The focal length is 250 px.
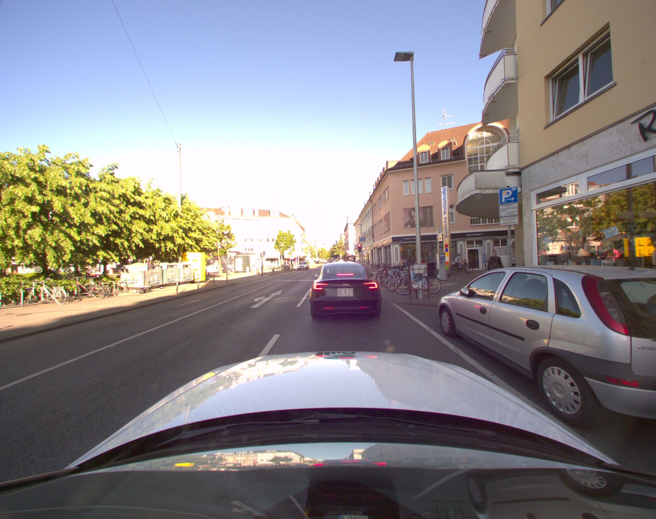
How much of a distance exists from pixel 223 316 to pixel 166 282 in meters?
11.8

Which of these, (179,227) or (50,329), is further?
(179,227)

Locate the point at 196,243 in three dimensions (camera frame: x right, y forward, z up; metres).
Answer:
(-11.53, 20.82, 1.20)

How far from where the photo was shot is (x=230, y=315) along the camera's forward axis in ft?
23.1

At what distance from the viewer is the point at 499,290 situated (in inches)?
130

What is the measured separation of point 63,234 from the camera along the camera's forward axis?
10851 millimetres

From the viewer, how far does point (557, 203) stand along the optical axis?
724 centimetres

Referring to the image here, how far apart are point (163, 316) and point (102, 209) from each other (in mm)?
8566

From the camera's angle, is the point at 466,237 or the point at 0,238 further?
the point at 466,237

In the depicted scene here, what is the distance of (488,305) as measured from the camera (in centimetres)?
342

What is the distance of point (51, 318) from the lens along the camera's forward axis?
25.2 feet

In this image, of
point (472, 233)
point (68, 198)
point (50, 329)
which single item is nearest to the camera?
point (50, 329)

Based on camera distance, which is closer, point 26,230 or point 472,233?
point 26,230

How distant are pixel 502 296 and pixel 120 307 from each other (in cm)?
1238

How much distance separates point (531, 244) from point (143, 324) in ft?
39.8

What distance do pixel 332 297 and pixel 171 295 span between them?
11093 mm

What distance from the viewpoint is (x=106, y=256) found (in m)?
12.8

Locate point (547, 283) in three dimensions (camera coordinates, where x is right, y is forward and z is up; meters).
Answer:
(2.29, 2.62, -0.26)

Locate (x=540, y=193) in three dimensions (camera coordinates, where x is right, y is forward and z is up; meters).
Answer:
(6.94, 8.20, 2.11)

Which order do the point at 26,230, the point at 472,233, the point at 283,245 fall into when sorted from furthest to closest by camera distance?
the point at 283,245, the point at 472,233, the point at 26,230

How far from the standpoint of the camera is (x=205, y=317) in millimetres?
7055

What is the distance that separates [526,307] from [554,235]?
769 cm

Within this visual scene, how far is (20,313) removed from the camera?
28.1 feet
